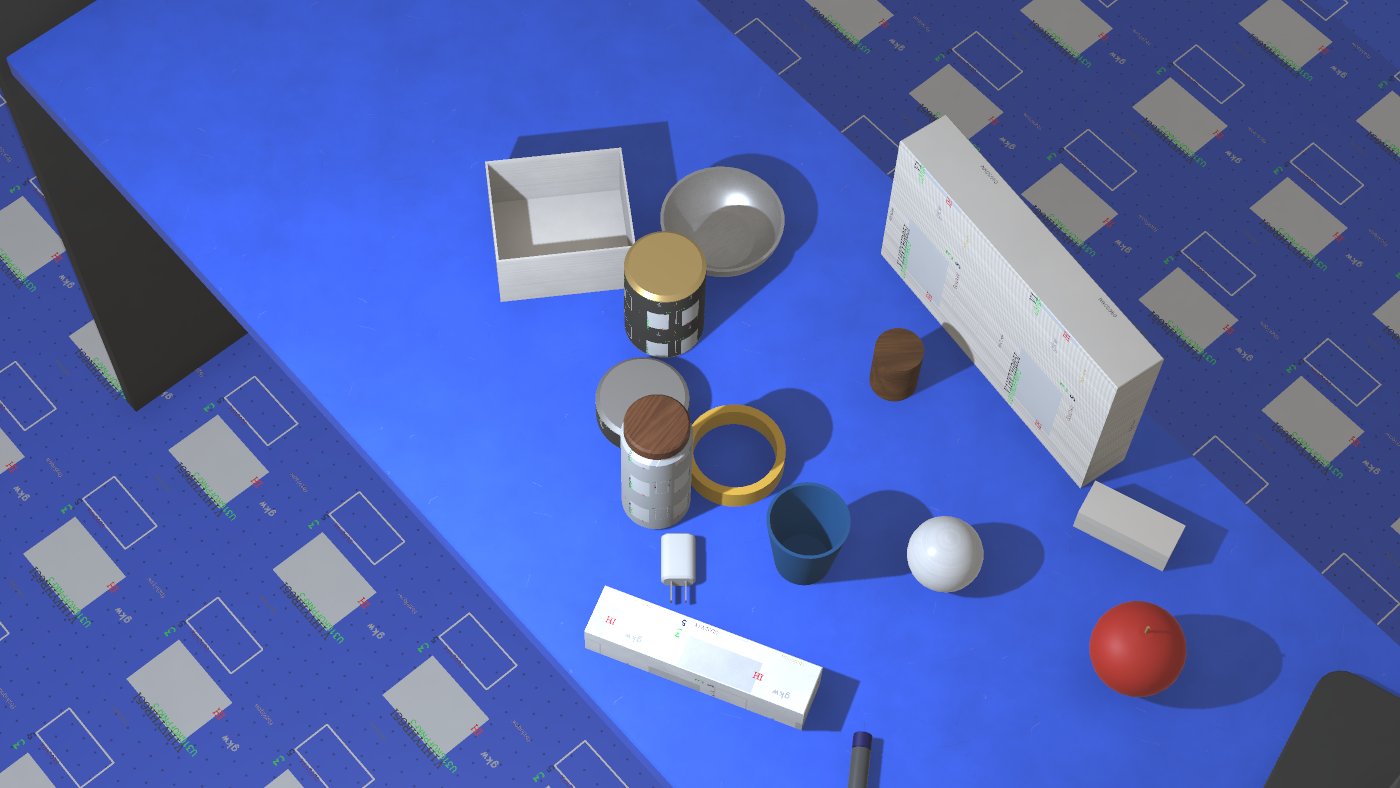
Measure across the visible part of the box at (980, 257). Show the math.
True size ≈ 32.1 cm
Edges: (897, 159), (1132, 436)
Size in the image = √((1132 − 897)² + (436 − 159)²) = 363 px
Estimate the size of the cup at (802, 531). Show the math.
True size ≈ 8.6 cm
Edges: (781, 575), (825, 486)
Size in the image = √((825 − 781)² + (575 − 486)²) = 99 px
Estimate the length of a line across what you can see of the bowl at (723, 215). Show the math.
True size ≈ 11.0 cm
Edges: (685, 177), (766, 258)
Size in the image = √((766 − 685)² + (258 − 177)²) = 115 px
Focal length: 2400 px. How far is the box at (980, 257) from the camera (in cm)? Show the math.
Depth = focal length × true size / size in the image = 2400 × 32.1 / 363 = 212.2 cm
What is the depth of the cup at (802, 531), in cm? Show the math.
Depth = focal length × true size / size in the image = 2400 × 8.6 / 99 = 208.5 cm
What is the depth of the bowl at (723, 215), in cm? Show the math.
Depth = focal length × true size / size in the image = 2400 × 11.0 / 115 = 229.6 cm
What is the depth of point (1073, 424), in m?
2.109
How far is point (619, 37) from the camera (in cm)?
239.3
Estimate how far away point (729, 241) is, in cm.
227.8
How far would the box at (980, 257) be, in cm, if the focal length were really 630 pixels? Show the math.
Depth = focal length × true size / size in the image = 630 × 32.1 / 363 = 55.7 cm
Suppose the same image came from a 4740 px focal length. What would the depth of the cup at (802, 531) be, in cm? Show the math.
Depth = focal length × true size / size in the image = 4740 × 8.6 / 99 = 411.8 cm
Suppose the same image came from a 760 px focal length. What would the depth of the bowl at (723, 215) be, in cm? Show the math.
Depth = focal length × true size / size in the image = 760 × 11.0 / 115 = 72.7 cm
